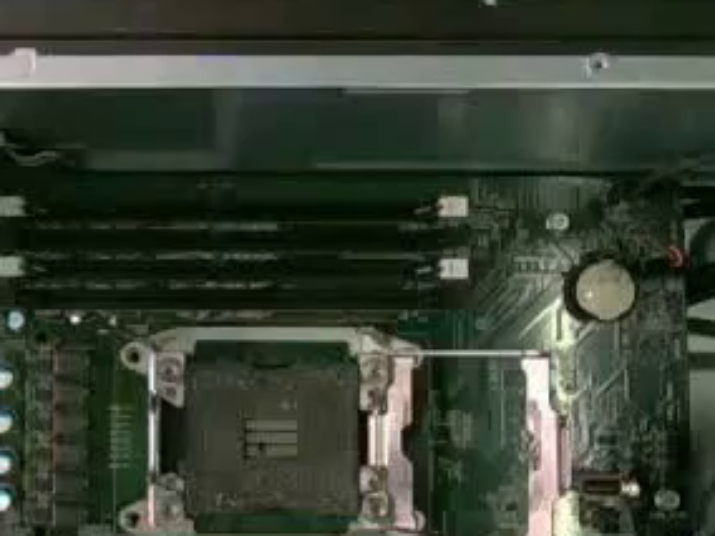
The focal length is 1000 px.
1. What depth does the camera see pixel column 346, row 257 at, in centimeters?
34.8 centimeters
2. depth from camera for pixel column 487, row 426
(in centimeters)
35.3 centimeters
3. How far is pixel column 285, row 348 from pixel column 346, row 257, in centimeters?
3.7 centimeters
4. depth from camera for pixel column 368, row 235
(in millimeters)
349 millimeters
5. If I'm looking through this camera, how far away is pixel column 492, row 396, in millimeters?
354 millimeters
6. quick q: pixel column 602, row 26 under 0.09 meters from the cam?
no
